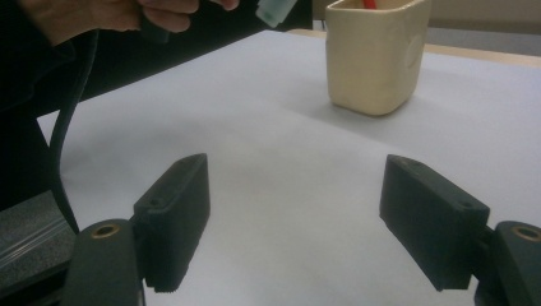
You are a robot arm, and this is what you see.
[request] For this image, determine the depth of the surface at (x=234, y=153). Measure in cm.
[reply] 29.6 cm
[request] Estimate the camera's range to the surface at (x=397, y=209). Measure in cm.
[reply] 9.2 cm
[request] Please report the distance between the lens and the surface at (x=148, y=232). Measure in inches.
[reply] 2.7 in
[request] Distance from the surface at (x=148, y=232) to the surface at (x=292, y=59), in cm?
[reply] 46.8 cm
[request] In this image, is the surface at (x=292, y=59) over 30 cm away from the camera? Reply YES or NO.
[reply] YES
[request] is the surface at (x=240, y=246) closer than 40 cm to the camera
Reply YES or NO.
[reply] YES
